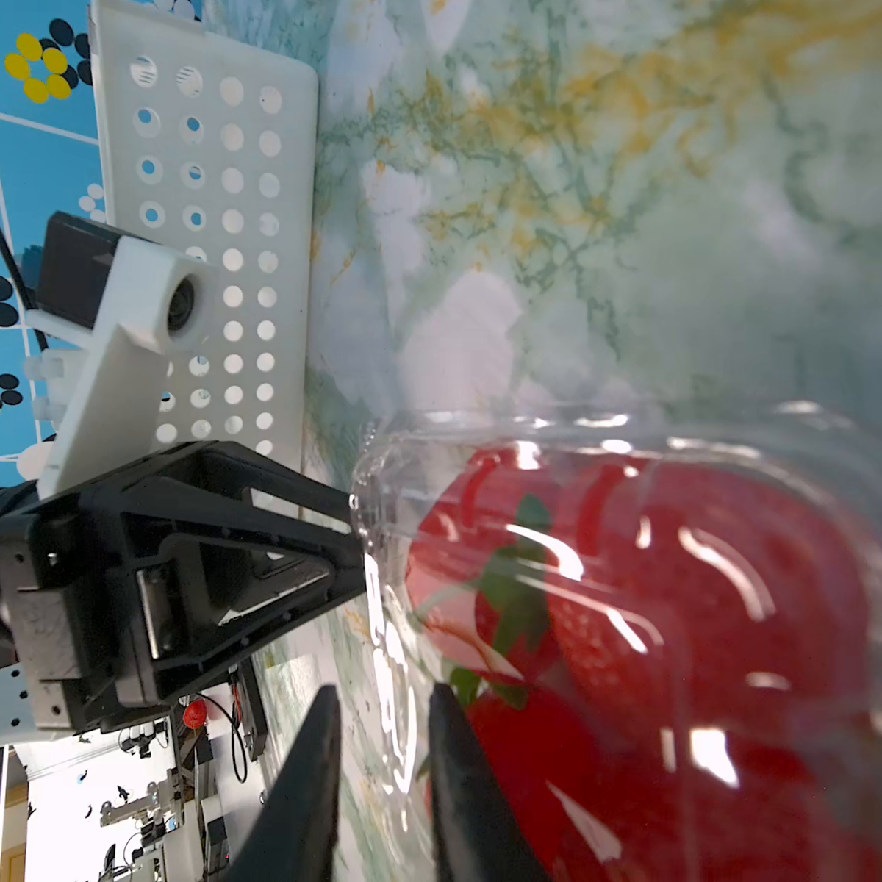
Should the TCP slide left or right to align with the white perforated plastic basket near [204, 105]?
left

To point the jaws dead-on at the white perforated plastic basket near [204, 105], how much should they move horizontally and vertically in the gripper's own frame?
6.2 cm left / 10.7 cm up

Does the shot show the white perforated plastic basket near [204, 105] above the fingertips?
yes

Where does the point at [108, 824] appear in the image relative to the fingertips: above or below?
below

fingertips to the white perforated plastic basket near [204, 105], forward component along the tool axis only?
14.4 cm

